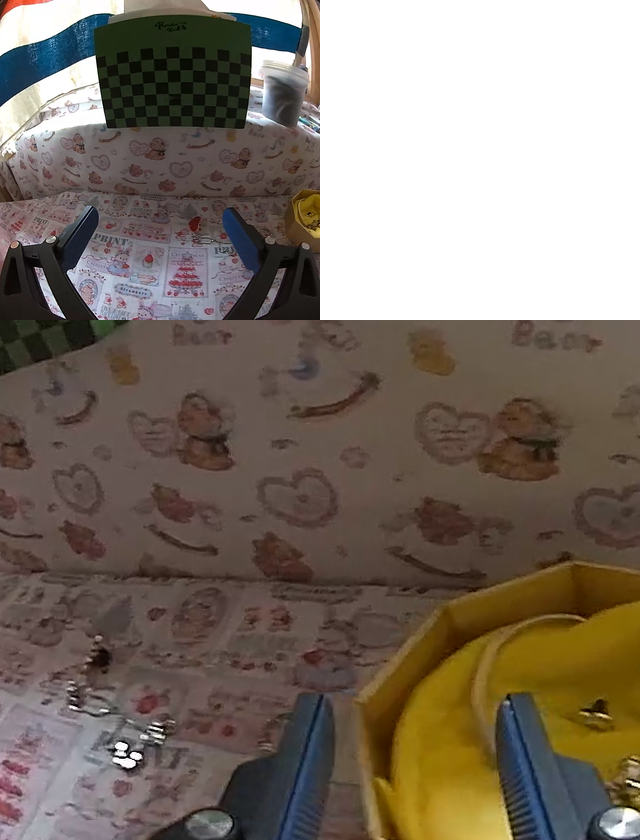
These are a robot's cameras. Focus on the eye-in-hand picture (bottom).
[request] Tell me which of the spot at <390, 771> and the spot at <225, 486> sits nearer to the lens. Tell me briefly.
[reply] The spot at <390, 771>, it seems.
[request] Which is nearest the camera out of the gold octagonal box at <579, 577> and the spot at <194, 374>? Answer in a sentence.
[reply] It's the gold octagonal box at <579, 577>.
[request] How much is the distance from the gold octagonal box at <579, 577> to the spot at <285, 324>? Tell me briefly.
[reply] 138 mm or so.
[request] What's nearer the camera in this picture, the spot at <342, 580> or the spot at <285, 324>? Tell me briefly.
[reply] Looks like the spot at <285, 324>.
